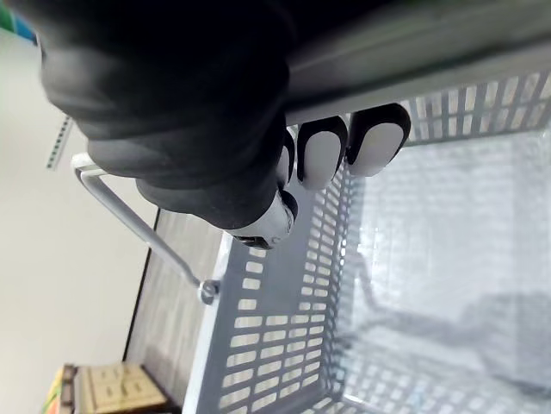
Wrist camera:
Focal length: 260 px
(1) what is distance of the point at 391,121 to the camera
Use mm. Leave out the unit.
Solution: 85
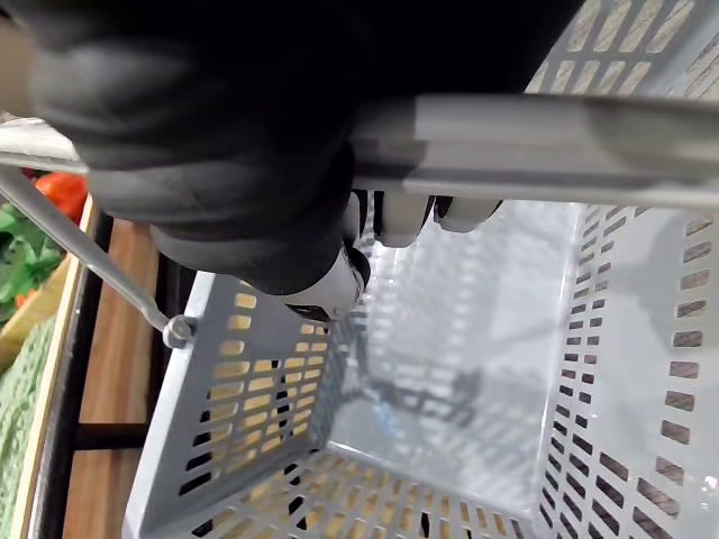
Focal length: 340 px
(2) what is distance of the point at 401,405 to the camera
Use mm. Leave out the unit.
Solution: 307
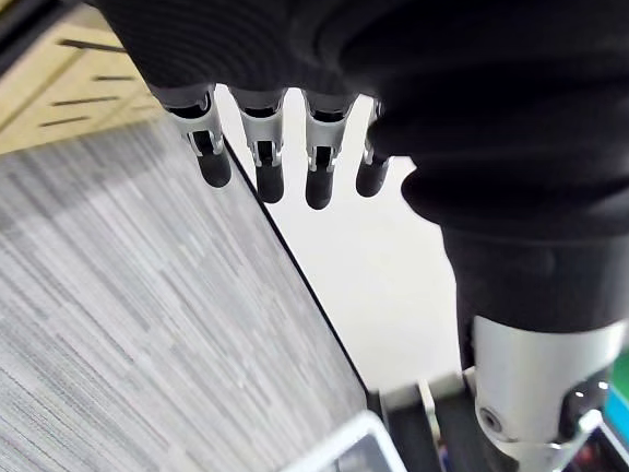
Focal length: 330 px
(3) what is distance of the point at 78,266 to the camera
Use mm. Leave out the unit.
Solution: 809
